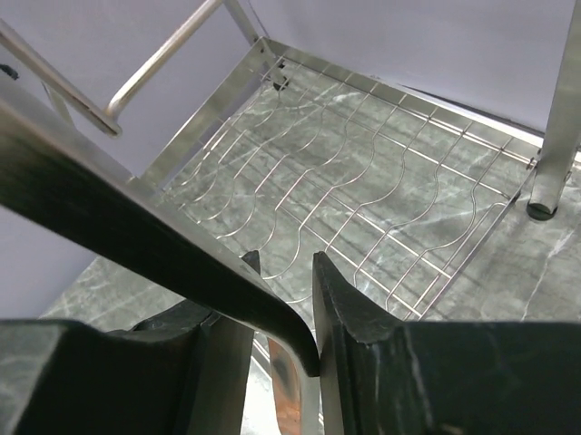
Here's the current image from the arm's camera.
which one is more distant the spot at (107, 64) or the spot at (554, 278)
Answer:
The spot at (107, 64)
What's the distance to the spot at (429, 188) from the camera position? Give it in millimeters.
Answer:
377 mm
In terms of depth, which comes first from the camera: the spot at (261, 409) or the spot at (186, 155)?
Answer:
The spot at (261, 409)
